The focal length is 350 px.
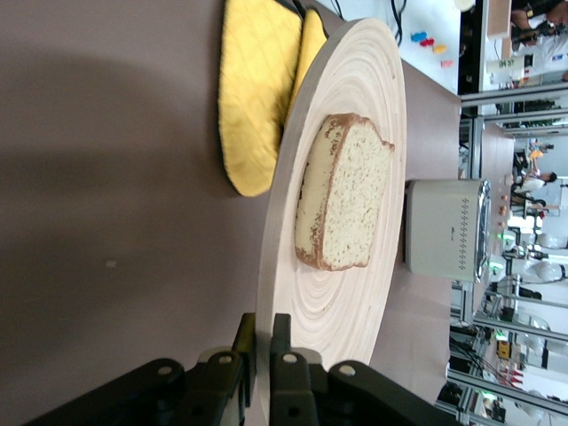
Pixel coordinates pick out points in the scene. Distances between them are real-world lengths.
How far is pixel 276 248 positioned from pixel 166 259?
0.712 ft

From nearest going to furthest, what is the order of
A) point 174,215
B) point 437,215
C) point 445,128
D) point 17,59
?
1. point 17,59
2. point 174,215
3. point 437,215
4. point 445,128

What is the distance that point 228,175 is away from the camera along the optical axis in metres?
0.362

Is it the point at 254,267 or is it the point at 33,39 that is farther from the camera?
the point at 254,267

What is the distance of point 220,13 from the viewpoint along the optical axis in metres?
0.357

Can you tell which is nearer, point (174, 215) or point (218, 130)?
point (174, 215)

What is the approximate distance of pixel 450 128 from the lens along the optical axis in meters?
1.271

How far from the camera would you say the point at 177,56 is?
320 mm

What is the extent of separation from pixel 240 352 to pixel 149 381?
0.107 ft

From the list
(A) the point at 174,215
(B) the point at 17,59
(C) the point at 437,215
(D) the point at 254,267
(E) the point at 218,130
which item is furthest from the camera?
(C) the point at 437,215

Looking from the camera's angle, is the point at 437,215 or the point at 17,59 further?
the point at 437,215

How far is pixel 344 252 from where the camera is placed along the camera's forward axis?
0.251 meters

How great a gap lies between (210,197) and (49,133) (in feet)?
0.512

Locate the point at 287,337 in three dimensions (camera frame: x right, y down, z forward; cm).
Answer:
(0.0, 4.9, 13.8)

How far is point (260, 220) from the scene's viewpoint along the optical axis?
1.414 ft

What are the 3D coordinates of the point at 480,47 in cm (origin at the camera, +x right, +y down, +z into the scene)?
(106.8, -93.4, 187.9)

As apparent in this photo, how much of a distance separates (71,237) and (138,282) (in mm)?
70

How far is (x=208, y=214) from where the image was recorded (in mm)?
362

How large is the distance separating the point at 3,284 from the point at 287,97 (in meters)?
0.343

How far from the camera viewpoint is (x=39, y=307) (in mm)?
242

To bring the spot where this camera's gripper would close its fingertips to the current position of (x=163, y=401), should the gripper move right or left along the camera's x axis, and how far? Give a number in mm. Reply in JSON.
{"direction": "left", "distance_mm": 28}

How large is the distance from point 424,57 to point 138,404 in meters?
1.087

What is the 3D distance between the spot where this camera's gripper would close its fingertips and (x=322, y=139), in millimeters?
123

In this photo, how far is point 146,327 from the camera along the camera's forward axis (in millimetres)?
312

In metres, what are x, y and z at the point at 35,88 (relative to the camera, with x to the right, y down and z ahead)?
(-0.171, -0.088, 0.233)

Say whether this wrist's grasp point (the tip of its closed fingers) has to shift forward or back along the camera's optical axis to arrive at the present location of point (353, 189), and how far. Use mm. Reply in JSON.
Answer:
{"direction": "forward", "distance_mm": 74}

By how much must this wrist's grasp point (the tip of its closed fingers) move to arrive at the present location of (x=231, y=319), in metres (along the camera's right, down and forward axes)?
(-0.054, 0.056, 0.234)
